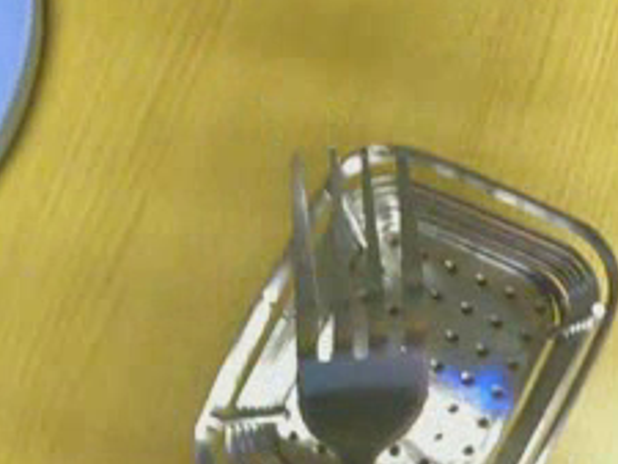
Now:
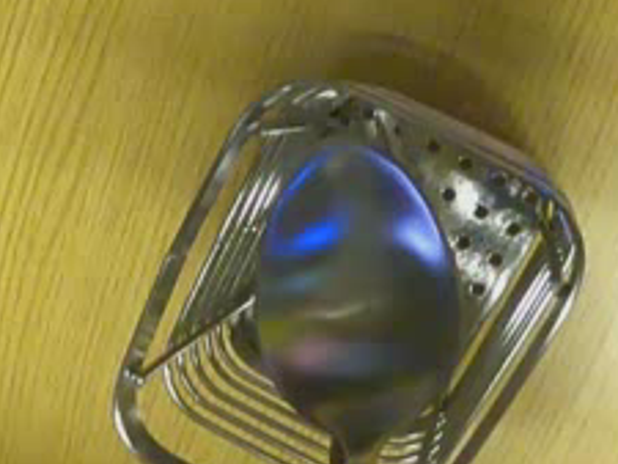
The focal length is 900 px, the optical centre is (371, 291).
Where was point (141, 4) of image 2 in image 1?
[182, 152]
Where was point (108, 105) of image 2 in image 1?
[148, 242]
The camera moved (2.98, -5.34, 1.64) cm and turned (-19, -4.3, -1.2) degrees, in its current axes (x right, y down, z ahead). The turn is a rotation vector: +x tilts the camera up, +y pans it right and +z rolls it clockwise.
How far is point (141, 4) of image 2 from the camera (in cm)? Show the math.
Match in image 1: (182, 152)
Lens distortion: too large to triangulate
Estimated depth ≈ 26.3 cm
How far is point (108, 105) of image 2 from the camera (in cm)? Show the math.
Match in image 1: (148, 242)
Lens distortion: too large to triangulate
Estimated depth ≈ 27.2 cm
